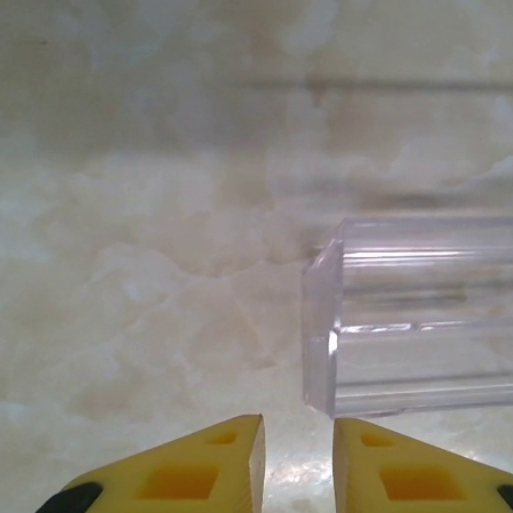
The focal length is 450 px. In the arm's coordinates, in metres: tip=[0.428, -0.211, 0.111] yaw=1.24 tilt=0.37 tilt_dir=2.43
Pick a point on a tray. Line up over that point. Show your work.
Tray: at (475, 317)
Going straight down, the gripper lands at: (266, 331)
Gap right in the picture ≈ 0.090 m
Gap up in the picture ≈ 0.005 m
Picture right, in the arm's axes = (cos(yaw), sin(yaw)) = (cos(1.24), sin(1.24)) = (0.325, 0.946)
Picture up, in the arm's axes = (-sin(yaw), cos(yaw)) = (-0.946, 0.325)
Move = gap right · picture right + gap up · picture up = 0.090 · (0.325, 0.946) + 0.005 · (-0.946, 0.325) = (0.025, 0.087) m
Goal = tip + move = (0.428, -0.211) + (0.025, 0.087) = (0.453, -0.124) m
Distance to move = √(0.025² + 0.087²) = 0.091 m
Already lined up (within 0.02 m)? 0.091 ≥ 0.02, so no
